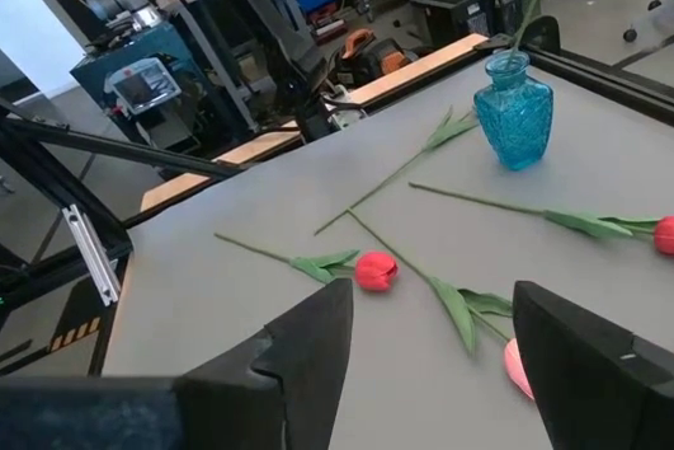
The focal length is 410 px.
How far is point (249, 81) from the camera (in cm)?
283.5
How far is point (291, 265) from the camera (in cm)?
49.8
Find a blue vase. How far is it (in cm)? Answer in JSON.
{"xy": [515, 101], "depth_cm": 43.3}
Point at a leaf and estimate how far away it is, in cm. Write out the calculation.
Location: (587, 223)
Edges: (545, 211), (627, 237)
Apparent size = sqrt((627 - 545)**2 + (237 - 211)**2) = 86 px
Physical size ~ 8.3 cm
Distance from the camera = focal length * physical size / apparent size = 410 * 8.3 / 86 = 39.6 cm
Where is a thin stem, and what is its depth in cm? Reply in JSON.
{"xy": [476, 314], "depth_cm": 36.1}
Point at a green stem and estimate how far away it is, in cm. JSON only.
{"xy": [513, 207], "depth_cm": 45.0}
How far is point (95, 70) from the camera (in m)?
2.140
